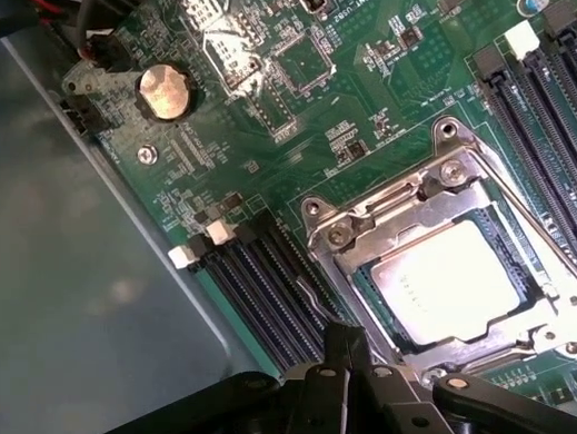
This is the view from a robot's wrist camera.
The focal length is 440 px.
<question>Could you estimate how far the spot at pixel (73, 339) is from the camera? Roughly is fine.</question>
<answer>I'd estimate 14cm.</answer>
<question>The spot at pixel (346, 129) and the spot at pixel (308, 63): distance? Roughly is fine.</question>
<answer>Around 3cm.</answer>
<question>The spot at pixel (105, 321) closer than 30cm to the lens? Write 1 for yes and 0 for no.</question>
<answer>1</answer>
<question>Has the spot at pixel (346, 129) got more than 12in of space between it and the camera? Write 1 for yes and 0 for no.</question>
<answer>0</answer>
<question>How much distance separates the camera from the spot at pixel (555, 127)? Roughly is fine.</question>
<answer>I'd estimate 13cm.</answer>
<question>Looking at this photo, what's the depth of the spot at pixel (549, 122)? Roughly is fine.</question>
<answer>It's roughly 13cm from the lens.</answer>
